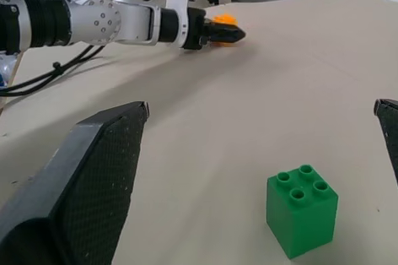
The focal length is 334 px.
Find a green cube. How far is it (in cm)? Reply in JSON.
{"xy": [303, 210], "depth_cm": 17.5}
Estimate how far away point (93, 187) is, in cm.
6.6
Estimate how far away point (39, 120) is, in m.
0.337
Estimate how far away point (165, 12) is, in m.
0.442
